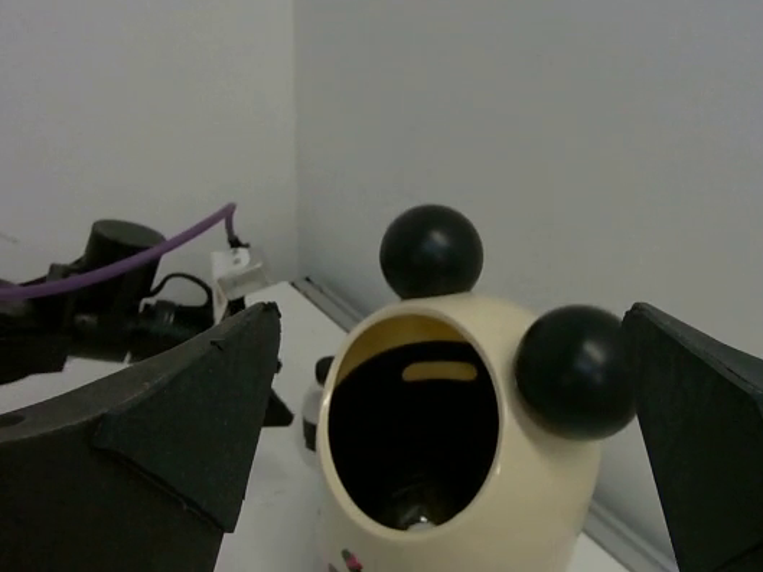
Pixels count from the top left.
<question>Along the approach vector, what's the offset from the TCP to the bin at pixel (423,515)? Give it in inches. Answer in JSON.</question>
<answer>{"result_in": 1.0}</answer>
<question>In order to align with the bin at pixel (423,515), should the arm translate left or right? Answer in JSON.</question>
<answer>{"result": "left"}</answer>
